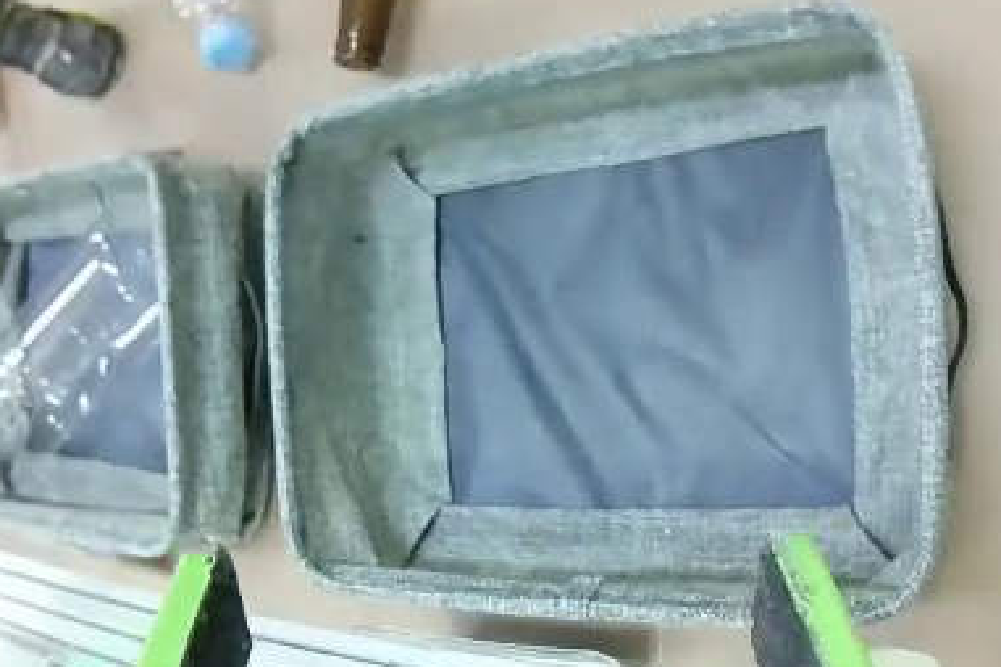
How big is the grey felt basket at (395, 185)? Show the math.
Physical span ≈ 22.2 cm
Edges: (598, 44), (616, 621)
Span in the image = √((616 - 598)² + (621 - 44)²) = 577 px
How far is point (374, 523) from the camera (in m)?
0.462
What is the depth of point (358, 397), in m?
0.482
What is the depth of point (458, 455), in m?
0.474
